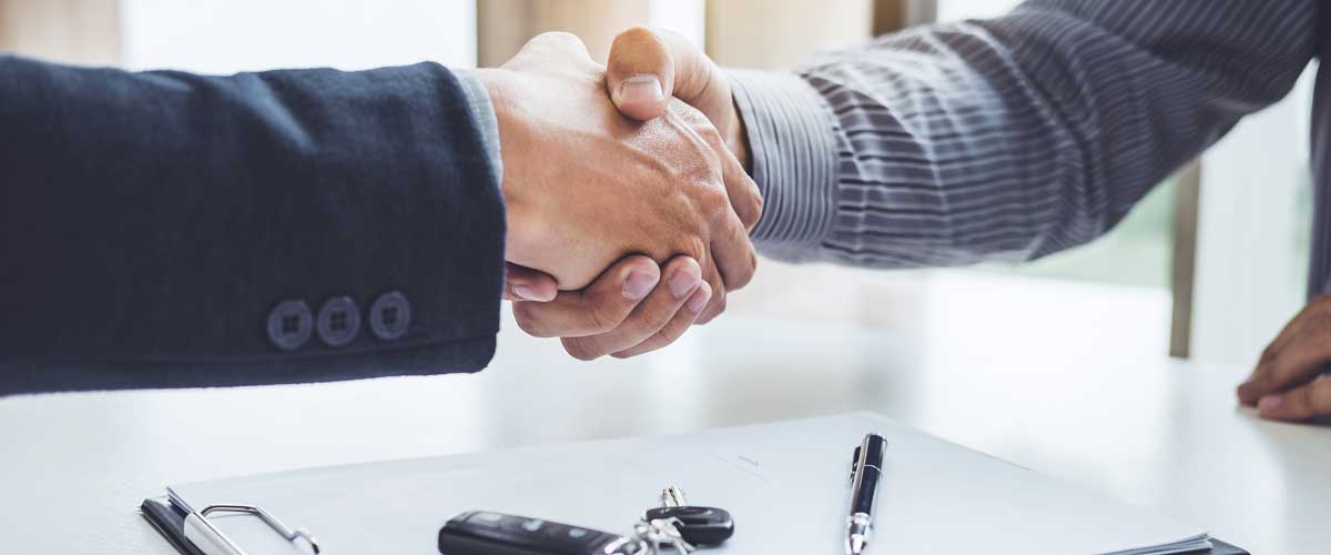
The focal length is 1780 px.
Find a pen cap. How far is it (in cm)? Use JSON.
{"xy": [866, 474], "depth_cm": 59.9}
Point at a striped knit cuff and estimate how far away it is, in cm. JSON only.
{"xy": [790, 161], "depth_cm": 84.8}
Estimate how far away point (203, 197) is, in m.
0.558
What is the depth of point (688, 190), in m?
0.733
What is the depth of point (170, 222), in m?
0.552
